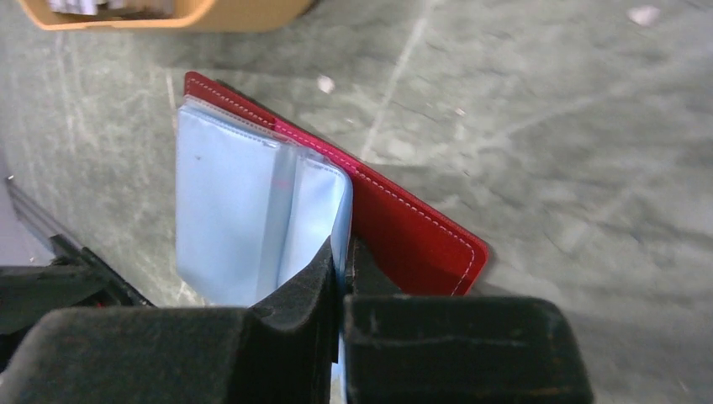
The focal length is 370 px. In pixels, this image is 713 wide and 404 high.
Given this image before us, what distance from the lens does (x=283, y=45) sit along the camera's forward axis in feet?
0.485

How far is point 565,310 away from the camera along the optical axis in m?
0.112

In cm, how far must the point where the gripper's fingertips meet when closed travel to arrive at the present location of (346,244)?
1.6

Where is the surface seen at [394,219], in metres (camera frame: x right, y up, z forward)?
(0.012, -0.007, 0.138)

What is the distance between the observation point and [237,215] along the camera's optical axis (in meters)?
0.169

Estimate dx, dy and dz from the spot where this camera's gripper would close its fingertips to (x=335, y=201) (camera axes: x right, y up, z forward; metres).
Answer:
(-0.005, 0.018, -0.003)

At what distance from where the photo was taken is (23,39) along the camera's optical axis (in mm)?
328

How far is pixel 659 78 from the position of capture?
0.084 metres

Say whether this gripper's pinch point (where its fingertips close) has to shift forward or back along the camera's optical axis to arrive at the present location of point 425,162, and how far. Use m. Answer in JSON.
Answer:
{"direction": "back", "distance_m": 0.023}

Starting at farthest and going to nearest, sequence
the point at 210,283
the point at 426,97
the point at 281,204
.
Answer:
the point at 210,283 > the point at 281,204 > the point at 426,97

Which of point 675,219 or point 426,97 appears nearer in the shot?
point 675,219

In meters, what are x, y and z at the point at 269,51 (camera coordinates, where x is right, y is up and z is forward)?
(-0.040, 0.063, 0.154)

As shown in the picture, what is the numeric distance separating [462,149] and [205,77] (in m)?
0.137

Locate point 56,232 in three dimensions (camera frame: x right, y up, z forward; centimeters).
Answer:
(-40.5, -4.3, 47.7)

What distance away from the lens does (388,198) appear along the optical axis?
137 mm

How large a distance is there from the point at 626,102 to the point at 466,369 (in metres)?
0.090

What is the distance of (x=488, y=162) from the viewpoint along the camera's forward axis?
4.45 inches

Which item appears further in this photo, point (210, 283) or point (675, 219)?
point (210, 283)

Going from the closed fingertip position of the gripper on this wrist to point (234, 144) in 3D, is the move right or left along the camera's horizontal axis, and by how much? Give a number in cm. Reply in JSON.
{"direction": "left", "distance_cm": 5.0}

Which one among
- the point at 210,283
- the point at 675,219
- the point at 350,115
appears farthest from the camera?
the point at 210,283

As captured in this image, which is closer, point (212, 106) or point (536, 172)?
point (536, 172)

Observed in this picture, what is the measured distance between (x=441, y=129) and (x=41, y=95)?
1.356ft

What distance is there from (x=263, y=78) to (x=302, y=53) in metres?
0.027

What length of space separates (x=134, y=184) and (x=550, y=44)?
0.959 ft

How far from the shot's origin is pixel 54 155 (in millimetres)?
381

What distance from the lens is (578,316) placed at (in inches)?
4.35

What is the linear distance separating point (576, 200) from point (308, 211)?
9.9 cm
